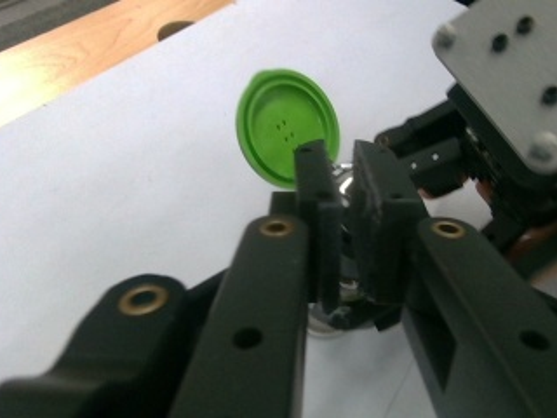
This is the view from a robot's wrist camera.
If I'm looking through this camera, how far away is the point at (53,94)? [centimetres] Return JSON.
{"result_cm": 31.4}
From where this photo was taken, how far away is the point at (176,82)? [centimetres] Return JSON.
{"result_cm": 30.2}
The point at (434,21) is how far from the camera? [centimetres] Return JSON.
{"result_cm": 38.0}
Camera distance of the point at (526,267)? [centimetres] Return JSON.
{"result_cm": 12.8}
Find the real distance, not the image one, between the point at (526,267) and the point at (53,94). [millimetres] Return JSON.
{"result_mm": 343}
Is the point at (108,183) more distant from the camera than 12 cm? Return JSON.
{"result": true}
